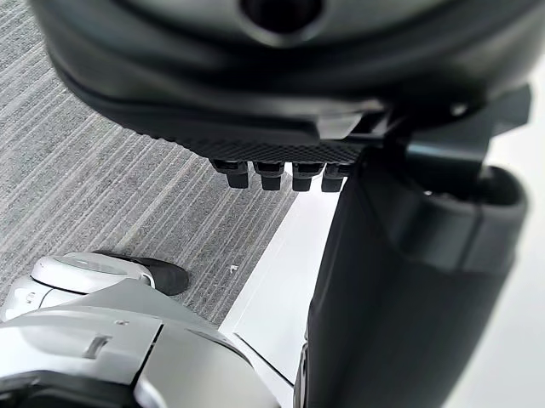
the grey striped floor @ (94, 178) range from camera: 515 mm
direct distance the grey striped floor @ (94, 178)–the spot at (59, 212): 89 mm
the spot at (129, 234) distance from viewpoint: 530 mm
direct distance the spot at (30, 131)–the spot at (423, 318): 694 mm
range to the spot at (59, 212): 486 mm
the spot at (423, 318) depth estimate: 50 mm
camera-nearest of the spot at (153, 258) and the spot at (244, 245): the spot at (153, 258)
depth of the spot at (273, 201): 673 mm
